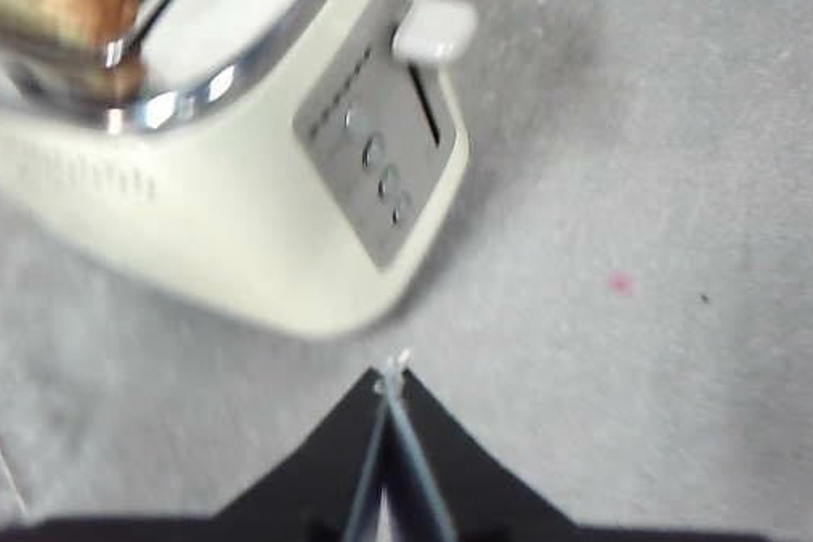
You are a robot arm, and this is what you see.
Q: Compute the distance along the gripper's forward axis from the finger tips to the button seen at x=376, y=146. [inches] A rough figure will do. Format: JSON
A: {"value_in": 7}
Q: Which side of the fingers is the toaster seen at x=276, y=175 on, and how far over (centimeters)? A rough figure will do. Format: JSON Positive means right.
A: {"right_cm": -4}
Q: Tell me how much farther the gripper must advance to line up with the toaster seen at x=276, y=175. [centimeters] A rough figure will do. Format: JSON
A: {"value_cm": 13}
